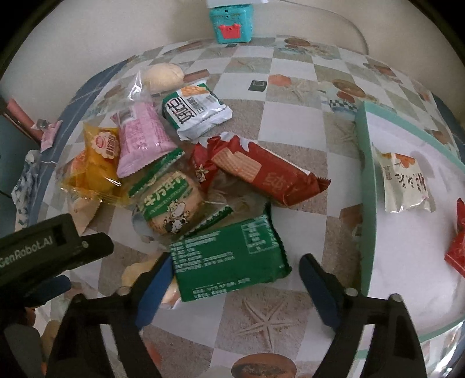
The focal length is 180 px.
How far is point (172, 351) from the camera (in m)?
0.104
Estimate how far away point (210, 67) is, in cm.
21.1
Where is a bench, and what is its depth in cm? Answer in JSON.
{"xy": [290, 122], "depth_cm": 15.7}
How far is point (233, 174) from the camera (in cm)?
10.8
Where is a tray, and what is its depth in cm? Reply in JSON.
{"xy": [366, 203], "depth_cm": 11.8}
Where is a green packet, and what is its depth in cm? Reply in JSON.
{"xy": [229, 258], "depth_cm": 10.3}
